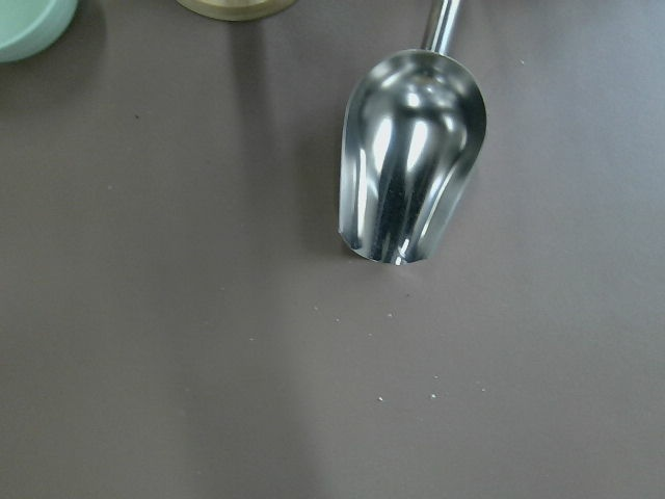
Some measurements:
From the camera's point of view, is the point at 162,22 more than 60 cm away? No.
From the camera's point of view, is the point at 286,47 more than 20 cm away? Yes.
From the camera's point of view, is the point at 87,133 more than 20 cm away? Yes.
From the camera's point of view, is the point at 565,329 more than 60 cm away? No.
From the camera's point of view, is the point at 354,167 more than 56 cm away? No.
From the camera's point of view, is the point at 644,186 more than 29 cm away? Yes.
